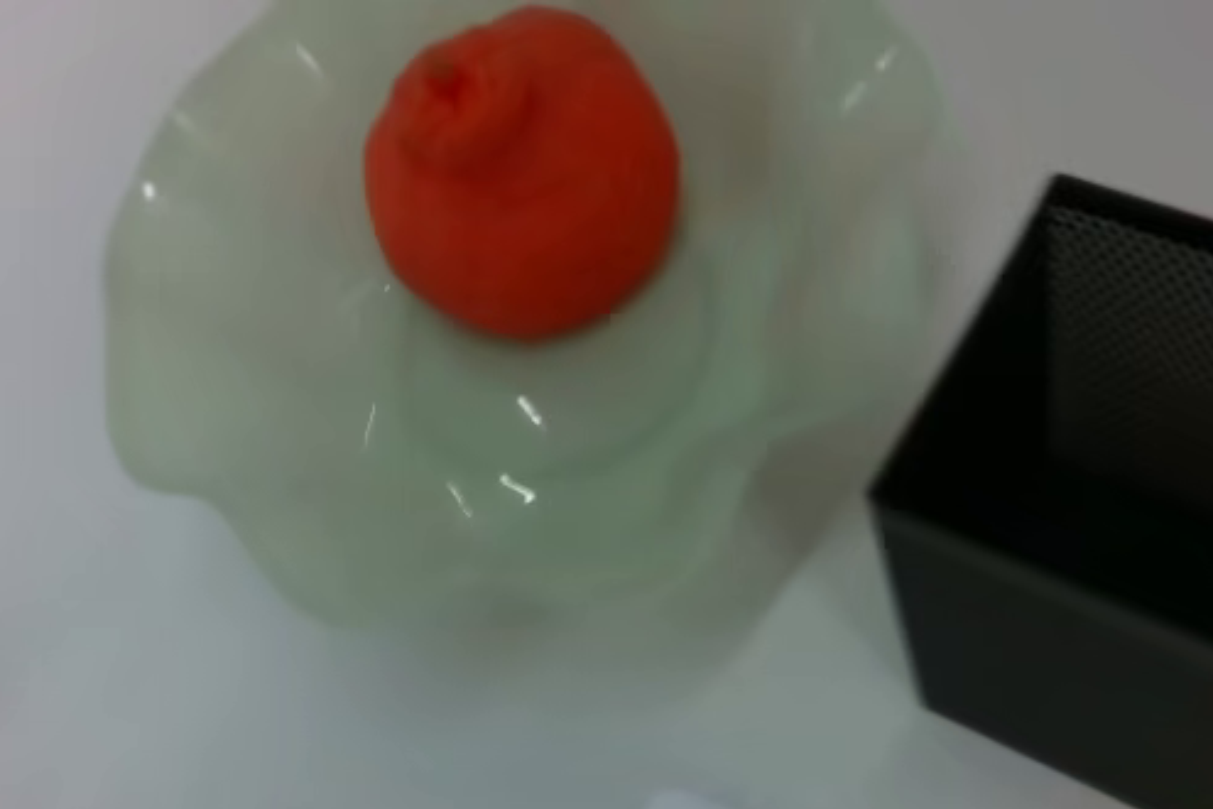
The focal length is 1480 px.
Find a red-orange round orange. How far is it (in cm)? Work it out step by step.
Pixel: (520, 148)
Opposite edges: (382, 249), (660, 110)
Apparent size = √((660 - 382)² + (249 - 110)²) = 311 px
Physical size ≈ 8.0 cm
Distance = focal length · physical size / apparent size = 1480 · 8.0 / 311 = 38.1 cm
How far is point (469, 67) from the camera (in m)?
0.351
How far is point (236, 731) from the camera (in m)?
0.385
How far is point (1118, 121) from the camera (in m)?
0.388
